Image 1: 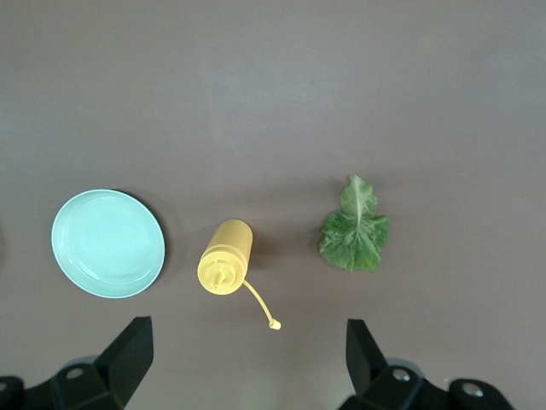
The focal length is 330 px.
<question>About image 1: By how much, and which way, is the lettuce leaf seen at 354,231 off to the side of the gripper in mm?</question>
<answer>150 millimetres to the right</answer>
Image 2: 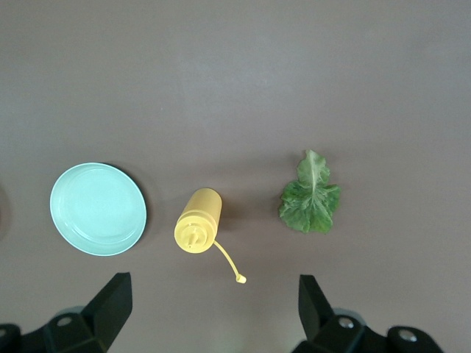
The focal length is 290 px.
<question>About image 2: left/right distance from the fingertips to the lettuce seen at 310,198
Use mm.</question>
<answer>159 millimetres to the right</answer>
